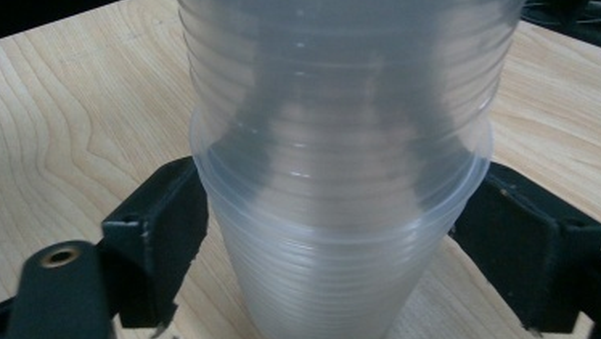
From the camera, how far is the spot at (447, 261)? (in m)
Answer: 0.165 m.
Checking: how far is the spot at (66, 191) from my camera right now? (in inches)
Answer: 7.6 in.
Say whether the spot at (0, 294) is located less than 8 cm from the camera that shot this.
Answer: No.
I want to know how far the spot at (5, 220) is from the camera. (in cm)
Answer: 18.1 cm.
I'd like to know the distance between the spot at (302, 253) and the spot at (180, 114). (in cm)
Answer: 19.1 cm.
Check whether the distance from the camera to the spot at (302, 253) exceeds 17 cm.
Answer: No.
